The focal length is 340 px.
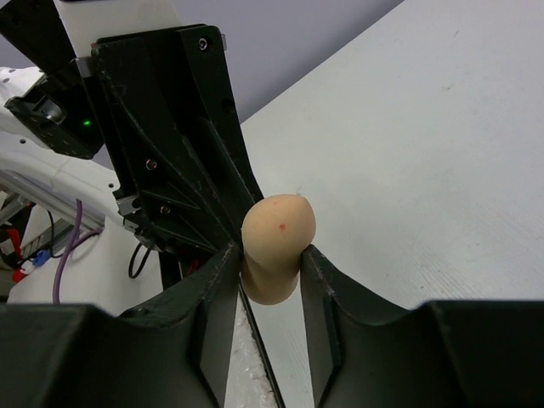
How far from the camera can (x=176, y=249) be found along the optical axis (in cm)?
50.7

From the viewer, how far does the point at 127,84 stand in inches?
5.85

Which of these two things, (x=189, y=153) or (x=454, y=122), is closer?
(x=189, y=153)

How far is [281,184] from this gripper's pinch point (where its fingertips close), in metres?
0.413

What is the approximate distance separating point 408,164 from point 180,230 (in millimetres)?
363

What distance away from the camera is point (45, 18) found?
0.191 m

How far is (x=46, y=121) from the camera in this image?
0.857 feet

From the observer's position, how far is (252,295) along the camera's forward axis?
5.90 inches

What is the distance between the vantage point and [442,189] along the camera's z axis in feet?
1.336

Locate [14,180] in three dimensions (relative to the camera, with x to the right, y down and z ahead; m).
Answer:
(-0.456, -0.040, 0.593)

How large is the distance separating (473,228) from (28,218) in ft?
4.002

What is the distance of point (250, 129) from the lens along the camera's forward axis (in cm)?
70.3

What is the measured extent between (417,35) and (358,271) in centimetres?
46.5

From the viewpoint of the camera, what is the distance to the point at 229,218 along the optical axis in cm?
15.6

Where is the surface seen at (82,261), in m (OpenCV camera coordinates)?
(-0.417, 0.132, 0.744)

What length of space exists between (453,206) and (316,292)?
1.190 ft

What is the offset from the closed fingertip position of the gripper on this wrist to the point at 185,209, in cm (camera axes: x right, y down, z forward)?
(-4.6, -1.7, 3.5)

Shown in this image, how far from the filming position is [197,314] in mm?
72

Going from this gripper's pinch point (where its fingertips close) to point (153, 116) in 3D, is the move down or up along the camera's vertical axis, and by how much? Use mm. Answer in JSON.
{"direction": "up", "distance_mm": 61}

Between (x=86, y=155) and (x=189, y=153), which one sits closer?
(x=189, y=153)

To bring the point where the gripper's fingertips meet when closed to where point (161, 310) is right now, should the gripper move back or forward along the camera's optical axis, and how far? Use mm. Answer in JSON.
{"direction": "back", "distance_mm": 76}

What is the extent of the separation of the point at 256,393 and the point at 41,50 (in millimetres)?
378

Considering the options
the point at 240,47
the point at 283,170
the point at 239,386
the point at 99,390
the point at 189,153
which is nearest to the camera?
the point at 99,390

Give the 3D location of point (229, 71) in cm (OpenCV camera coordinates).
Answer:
(-8.1, -27.2, 69.4)

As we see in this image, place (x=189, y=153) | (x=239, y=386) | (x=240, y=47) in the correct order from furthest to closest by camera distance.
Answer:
(x=240, y=47)
(x=239, y=386)
(x=189, y=153)

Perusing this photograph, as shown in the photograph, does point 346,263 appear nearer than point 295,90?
Yes

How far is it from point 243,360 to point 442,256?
26.4cm
